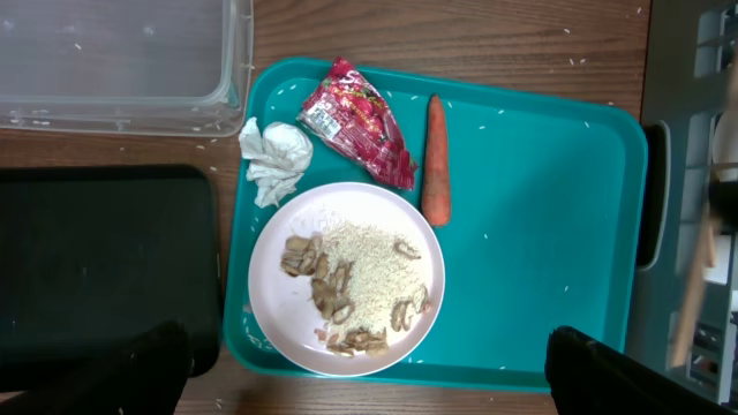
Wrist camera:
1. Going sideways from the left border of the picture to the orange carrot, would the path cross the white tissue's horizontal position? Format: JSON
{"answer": "yes"}
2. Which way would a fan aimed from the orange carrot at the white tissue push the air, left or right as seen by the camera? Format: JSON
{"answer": "left"}
